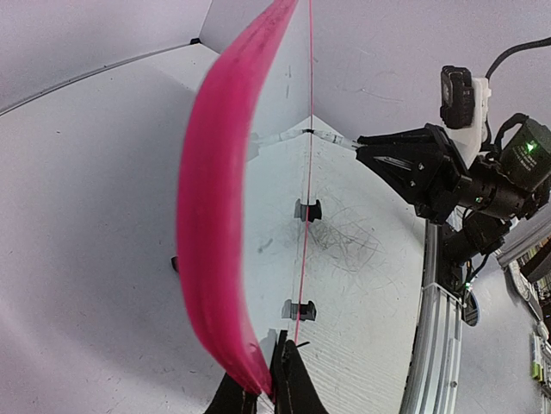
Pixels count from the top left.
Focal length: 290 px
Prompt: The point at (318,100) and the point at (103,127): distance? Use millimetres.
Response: That's roughly 494 millimetres.

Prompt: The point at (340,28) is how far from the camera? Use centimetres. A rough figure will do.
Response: The depth is 56 centimetres.

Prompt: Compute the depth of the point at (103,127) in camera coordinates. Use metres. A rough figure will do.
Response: Somewhere near 0.38 metres.

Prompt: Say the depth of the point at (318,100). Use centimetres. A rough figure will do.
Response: 68 centimetres.

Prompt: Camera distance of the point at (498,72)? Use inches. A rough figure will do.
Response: I'd estimate 18 inches.

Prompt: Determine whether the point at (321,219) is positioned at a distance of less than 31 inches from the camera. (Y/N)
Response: Y

